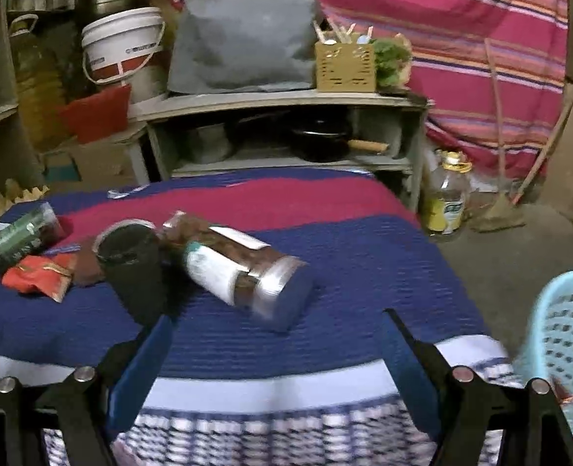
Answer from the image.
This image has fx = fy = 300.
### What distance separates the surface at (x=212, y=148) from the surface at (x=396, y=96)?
approx. 537 millimeters

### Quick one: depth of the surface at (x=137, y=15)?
approx. 684 millimeters

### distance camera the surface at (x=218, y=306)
approx. 250 millimeters

